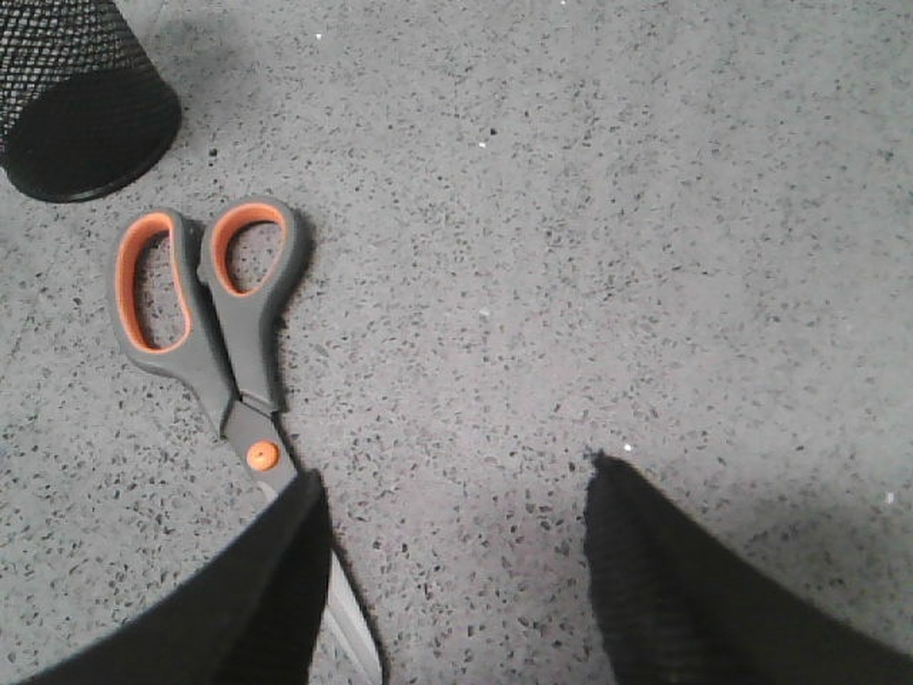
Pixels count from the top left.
Operator: If the image were flipped top to bottom before planning, on which side, left or right, would the bin @ [79, 100] appear?
Robot: Left.
Operator: Suppose the bin @ [79, 100] gets flicked horizontally so it leaves the picture as soon as possible. Does it go left or right?
Robot: Left.
